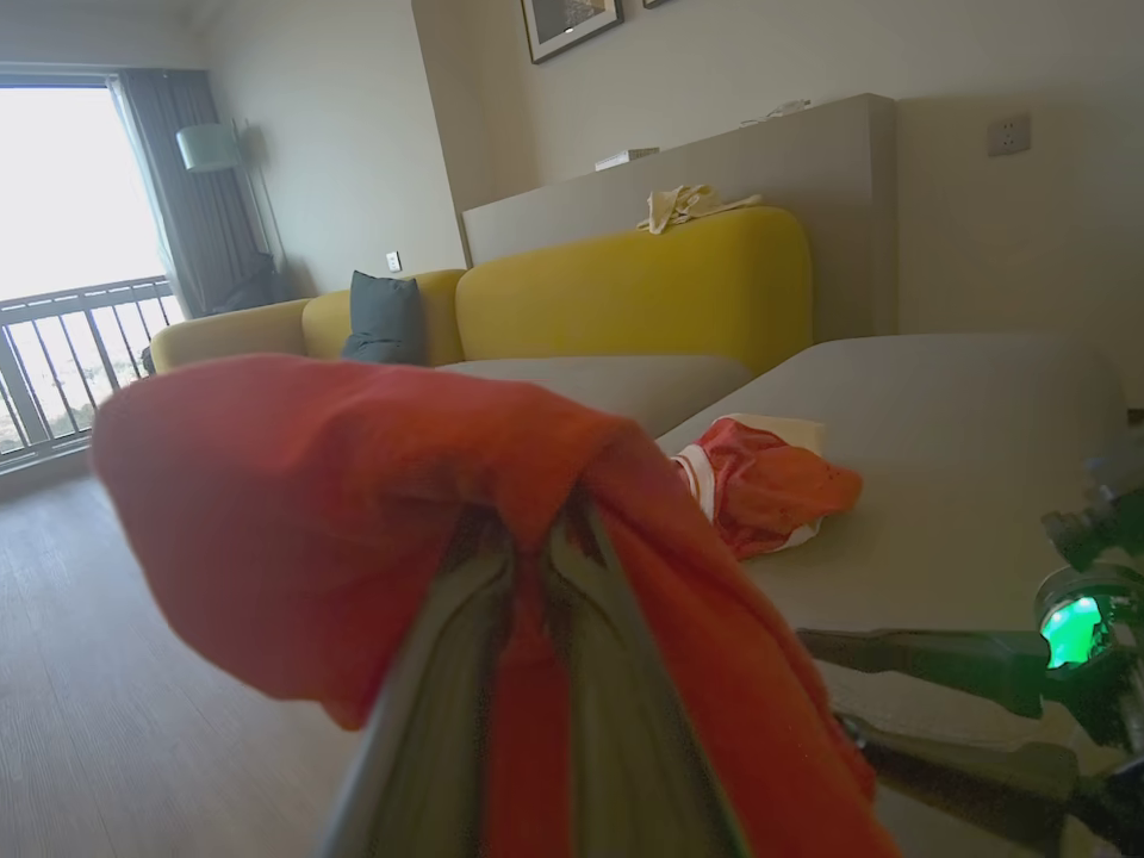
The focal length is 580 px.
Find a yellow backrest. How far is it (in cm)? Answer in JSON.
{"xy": [695, 290], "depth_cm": 142.4}
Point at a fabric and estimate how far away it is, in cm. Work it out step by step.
Pixel: (165, 103)
Opposite edges: (152, 196), (235, 170)
Apparent size = √((235 - 152)² + (196 - 170)²) = 87 px
Real size ≈ 45.4 cm
Distance from the camera = focal length × real size / apparent size = 580 × 45.4 / 87 = 302.7 cm
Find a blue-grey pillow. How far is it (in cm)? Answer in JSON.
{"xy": [387, 341], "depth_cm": 209.9}
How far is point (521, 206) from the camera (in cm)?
210.2
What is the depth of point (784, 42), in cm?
166.5
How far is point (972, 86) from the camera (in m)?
1.41
